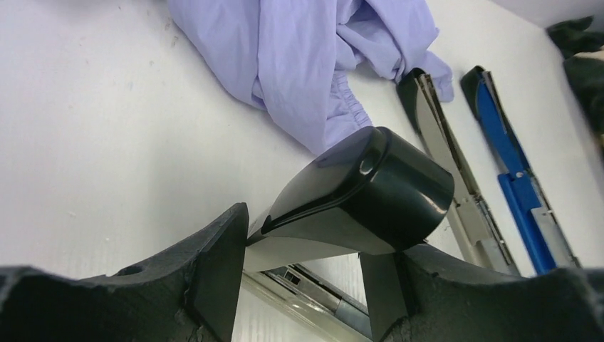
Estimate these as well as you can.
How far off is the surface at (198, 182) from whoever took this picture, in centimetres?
Looks like 21.1 cm.
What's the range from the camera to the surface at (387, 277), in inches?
About 3.7 in from the camera.
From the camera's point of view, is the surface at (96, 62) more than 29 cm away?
No
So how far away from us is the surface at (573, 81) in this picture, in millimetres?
About 550 mm.
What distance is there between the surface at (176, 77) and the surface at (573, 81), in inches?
Looks like 26.4 in.
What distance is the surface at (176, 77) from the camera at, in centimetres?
It's roughly 22.7 cm from the lens.
